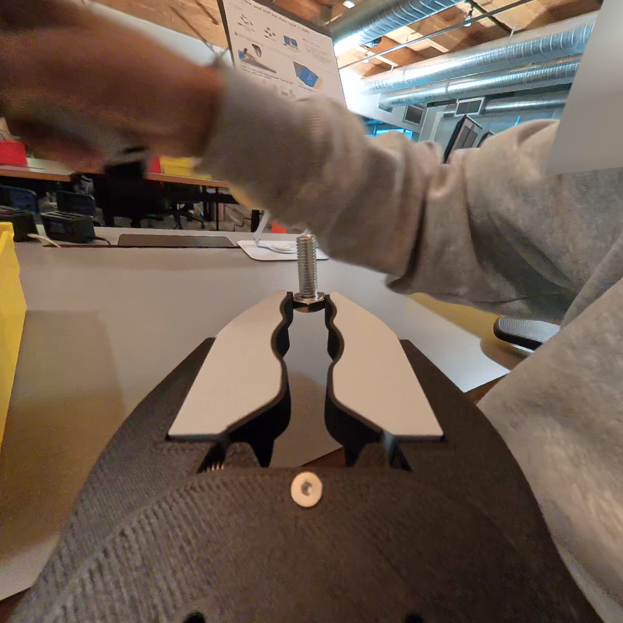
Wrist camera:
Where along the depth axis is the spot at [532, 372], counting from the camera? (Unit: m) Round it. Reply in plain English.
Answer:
The distance from the camera to the spot at [532, 372] is 0.18 metres.
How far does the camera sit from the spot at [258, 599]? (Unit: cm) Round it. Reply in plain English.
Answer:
The range from the camera to the spot at [258, 599] is 4 centimetres.
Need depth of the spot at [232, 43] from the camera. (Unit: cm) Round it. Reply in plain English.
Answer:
Measured from the camera, the spot at [232, 43] is 52 centimetres away.
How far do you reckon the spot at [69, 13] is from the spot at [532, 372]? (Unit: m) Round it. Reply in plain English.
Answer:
From the spot at [69, 13] to the spot at [532, 372] it is 0.31 metres.
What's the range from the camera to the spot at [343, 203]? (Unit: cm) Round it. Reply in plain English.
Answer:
The distance from the camera to the spot at [343, 203] is 22 centimetres.
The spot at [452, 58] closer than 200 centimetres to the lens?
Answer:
nope
